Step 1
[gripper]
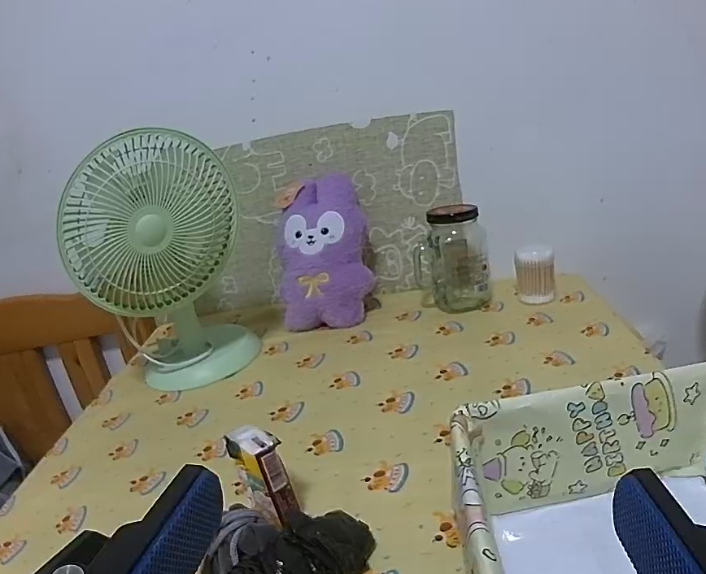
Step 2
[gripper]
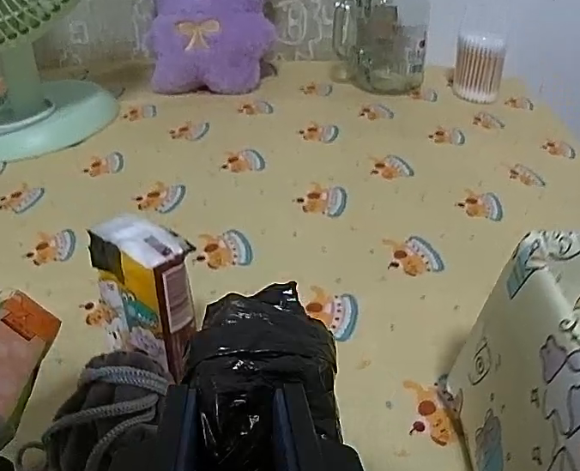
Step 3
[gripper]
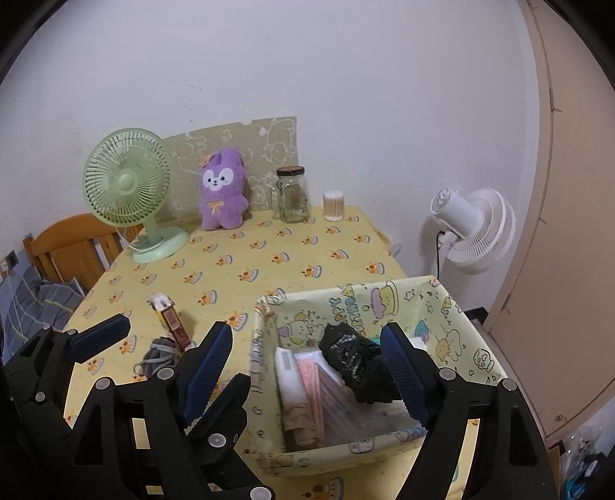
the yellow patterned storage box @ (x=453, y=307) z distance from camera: 0.196 m
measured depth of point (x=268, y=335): 0.211 m
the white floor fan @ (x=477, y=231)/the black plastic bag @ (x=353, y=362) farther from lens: the white floor fan
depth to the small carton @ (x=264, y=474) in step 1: 0.323 m
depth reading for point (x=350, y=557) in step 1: 0.276 m
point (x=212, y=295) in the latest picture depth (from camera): 0.384 m
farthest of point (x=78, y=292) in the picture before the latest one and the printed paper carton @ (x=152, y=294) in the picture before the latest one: point (x=78, y=292) in the picture before the latest one
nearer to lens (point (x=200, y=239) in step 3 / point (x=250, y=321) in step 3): point (x=250, y=321) in step 3
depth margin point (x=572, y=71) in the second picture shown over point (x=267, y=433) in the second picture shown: 0.540 m
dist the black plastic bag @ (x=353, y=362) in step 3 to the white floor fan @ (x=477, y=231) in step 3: 0.616 m
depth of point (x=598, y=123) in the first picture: 0.689 m
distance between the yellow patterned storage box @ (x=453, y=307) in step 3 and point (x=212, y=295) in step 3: 0.358 m
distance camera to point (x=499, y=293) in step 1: 0.722 m
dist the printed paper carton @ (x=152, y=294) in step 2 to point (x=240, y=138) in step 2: 0.275 m
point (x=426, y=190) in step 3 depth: 0.702 m
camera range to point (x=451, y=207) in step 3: 0.550 m
